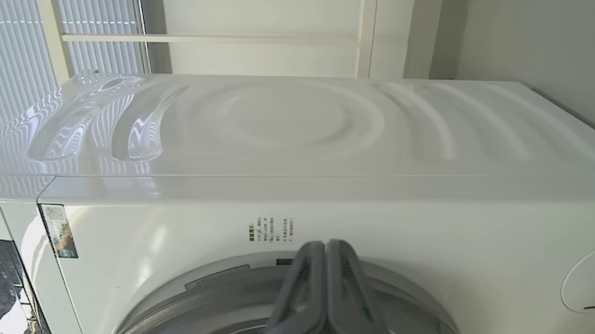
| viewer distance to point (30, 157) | 47.2 centimeters |
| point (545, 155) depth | 49.1 centimeters |
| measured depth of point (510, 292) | 47.0 centimeters |
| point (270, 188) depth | 43.0 centimeters |
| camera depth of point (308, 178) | 44.7 centimeters |
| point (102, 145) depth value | 49.7 centimeters |
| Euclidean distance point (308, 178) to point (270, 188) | 4.3 centimeters |
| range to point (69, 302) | 47.1 centimeters |
